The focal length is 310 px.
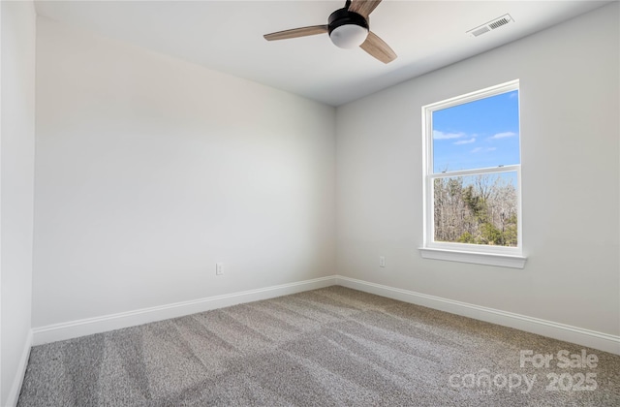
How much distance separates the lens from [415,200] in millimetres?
3375

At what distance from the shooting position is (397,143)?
355 cm

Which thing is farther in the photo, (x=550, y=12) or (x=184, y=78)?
(x=184, y=78)

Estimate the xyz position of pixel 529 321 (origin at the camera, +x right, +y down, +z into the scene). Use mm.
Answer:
(1820, 976, 2539)

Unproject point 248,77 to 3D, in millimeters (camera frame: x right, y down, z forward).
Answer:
(-677, -1391, 3369)

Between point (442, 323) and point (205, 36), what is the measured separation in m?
3.22

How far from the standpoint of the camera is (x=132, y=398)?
1.63m

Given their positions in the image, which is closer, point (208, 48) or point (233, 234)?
point (208, 48)

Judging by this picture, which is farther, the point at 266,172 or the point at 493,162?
the point at 266,172

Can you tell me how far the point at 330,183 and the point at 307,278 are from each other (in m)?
1.33

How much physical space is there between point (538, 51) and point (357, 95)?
1.88 m

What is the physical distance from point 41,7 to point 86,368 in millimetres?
2521

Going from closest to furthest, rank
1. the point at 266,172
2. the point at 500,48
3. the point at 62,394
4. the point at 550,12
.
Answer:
the point at 62,394 < the point at 550,12 < the point at 500,48 < the point at 266,172

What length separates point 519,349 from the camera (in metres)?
2.22

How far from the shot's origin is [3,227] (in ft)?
4.38

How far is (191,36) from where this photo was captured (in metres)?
2.57

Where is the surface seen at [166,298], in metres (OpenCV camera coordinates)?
(-1.34, 0.89, 2.86)

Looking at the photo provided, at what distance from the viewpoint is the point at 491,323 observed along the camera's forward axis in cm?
274

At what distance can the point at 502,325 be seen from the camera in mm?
2676

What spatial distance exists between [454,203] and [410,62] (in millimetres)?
1496

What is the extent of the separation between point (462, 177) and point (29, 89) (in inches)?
143

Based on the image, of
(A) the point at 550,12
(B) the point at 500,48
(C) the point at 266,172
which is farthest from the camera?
(C) the point at 266,172

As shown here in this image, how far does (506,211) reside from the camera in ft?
9.12
